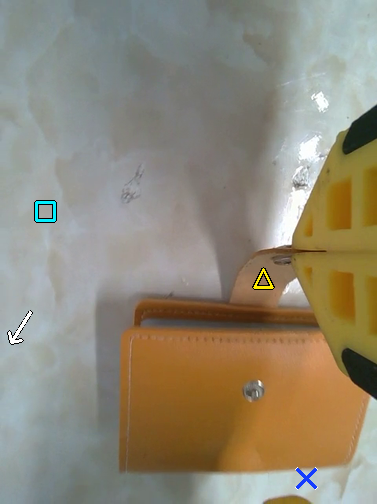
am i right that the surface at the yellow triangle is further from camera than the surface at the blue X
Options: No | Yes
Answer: No
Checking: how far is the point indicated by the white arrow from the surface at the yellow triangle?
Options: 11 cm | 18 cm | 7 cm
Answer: 11 cm
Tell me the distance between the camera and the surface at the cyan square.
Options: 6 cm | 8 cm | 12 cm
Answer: 12 cm
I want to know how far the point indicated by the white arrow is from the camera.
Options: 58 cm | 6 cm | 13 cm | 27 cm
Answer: 13 cm
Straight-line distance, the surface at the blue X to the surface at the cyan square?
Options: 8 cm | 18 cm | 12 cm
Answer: 18 cm
